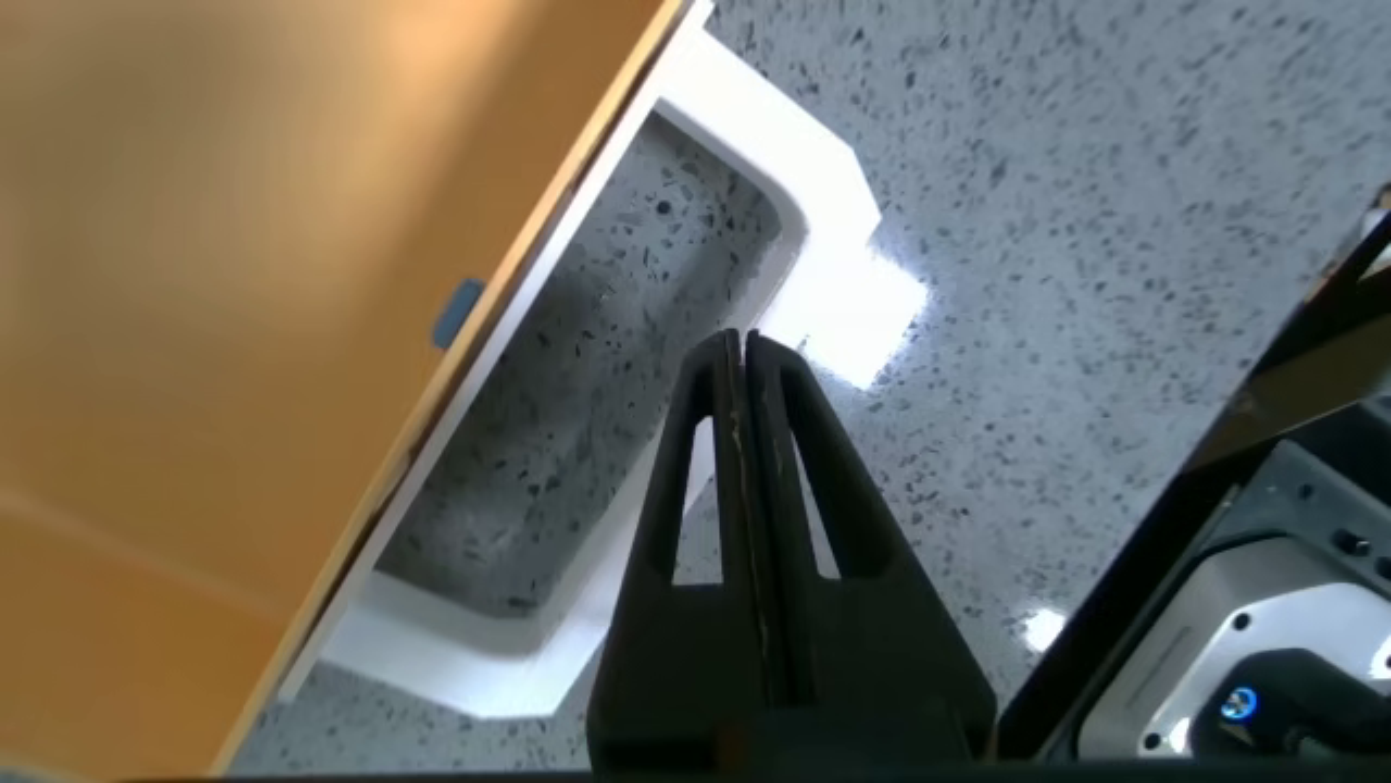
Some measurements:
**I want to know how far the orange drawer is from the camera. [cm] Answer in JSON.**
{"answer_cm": 15.5}

